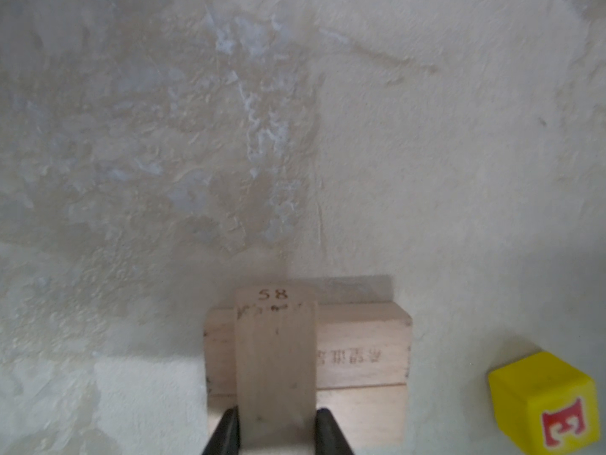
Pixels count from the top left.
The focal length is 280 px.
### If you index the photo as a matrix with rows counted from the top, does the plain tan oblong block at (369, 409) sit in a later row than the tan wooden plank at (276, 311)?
yes

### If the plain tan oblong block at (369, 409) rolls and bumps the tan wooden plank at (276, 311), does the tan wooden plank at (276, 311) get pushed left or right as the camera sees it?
left

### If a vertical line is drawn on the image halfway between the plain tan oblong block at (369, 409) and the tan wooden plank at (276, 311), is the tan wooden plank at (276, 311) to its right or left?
left

